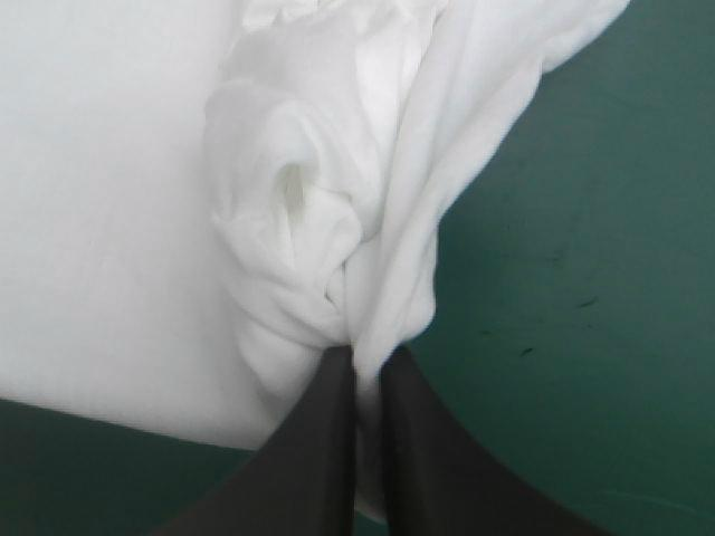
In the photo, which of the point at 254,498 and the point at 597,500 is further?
the point at 597,500

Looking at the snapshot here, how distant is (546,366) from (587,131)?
100 millimetres

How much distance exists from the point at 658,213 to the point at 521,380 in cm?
8.9

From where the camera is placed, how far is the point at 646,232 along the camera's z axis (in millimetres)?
225

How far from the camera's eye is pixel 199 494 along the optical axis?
0.264m

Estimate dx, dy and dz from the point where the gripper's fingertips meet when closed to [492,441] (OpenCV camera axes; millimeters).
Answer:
(59, 57, 125)

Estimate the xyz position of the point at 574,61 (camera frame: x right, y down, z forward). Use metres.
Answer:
(0.085, -0.071, 0.218)

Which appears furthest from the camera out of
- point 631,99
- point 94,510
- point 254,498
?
point 94,510

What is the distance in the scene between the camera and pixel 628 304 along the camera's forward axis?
0.231m

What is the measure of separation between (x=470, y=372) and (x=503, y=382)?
14 mm

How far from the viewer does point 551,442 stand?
0.244 metres

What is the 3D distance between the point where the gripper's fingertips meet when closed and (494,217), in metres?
0.130

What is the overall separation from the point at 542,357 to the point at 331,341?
5.66 inches

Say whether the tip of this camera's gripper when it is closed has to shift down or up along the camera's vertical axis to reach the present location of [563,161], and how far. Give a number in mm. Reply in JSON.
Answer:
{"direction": "up", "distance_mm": 65}

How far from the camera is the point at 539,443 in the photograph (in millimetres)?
245

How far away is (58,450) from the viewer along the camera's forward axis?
265mm

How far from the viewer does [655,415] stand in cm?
23.7

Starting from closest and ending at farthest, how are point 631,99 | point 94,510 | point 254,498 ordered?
point 254,498, point 631,99, point 94,510

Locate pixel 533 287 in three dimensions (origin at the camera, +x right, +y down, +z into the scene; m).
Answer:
(0.075, 0.019, 0.234)

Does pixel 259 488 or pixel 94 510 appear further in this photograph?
pixel 94 510

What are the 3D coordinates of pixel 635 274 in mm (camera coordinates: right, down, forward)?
(114, 13, 229)

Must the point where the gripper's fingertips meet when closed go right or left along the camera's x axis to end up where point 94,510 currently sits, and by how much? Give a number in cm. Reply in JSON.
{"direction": "left", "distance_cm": 12.8}

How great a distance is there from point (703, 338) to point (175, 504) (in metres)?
0.246

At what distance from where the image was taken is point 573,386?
0.784 feet

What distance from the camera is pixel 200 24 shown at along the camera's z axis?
0.712 feet
